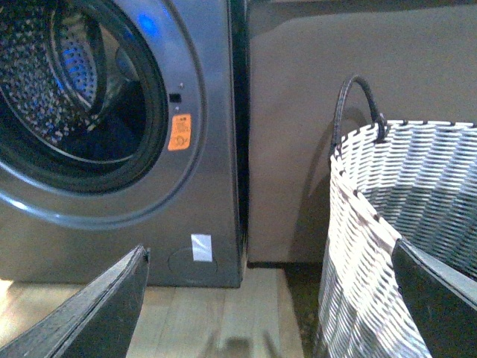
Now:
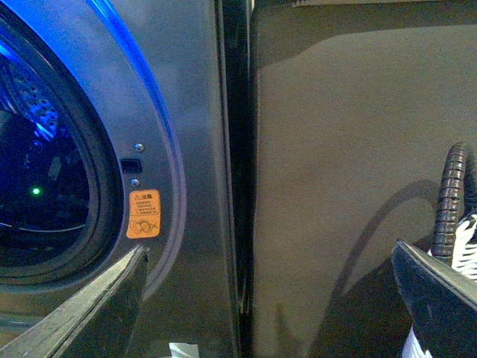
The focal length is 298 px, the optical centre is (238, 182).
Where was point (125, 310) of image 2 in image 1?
on the gripper
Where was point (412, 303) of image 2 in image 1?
on the gripper
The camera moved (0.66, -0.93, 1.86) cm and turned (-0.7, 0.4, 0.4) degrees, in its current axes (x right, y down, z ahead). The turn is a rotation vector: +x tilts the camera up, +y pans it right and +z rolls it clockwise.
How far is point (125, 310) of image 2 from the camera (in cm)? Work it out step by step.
In image 1: it moves with the camera, so can't triangulate
Depth: about 8.4 cm
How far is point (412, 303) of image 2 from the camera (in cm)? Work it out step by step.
In image 1: it moves with the camera, so can't triangulate
Depth: about 9.0 cm
